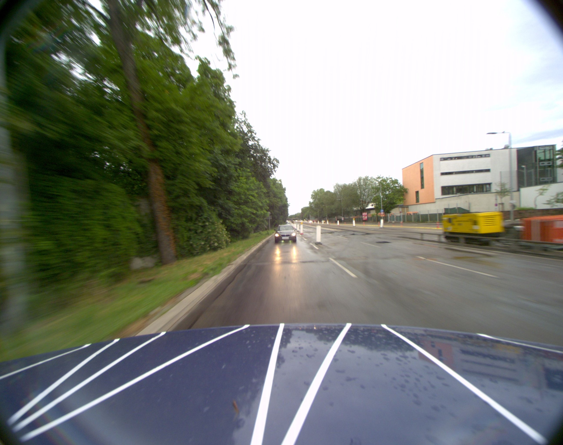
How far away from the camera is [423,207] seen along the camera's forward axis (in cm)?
4652

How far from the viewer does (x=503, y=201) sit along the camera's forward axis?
111ft

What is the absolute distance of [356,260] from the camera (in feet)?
26.0

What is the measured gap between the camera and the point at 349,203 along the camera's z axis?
77.2 metres

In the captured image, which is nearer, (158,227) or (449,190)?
(158,227)

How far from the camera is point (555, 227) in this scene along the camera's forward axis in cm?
746

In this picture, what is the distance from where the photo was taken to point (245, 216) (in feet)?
65.7

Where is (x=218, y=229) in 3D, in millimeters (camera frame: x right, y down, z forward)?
(-4592, 360, 14142)

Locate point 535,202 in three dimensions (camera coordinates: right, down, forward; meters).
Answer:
(40.19, -3.57, 31.36)

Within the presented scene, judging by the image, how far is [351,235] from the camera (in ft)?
64.0

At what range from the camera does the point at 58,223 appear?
6.22m

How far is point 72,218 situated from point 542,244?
16076 mm

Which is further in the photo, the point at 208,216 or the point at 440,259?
the point at 208,216

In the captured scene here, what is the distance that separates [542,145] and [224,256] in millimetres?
61396

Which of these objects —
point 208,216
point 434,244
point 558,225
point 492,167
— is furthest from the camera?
point 492,167

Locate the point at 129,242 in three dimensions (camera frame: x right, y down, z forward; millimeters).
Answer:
(-6453, 733, 8336)

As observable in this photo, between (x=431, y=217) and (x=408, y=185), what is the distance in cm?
1839

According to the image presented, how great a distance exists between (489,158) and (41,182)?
6280 cm

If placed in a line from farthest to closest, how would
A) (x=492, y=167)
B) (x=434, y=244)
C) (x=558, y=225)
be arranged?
(x=492, y=167), (x=434, y=244), (x=558, y=225)

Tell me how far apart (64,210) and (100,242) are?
1485 millimetres

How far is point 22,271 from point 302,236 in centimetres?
1810

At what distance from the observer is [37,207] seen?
596 centimetres

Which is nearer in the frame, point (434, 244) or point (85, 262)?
point (85, 262)
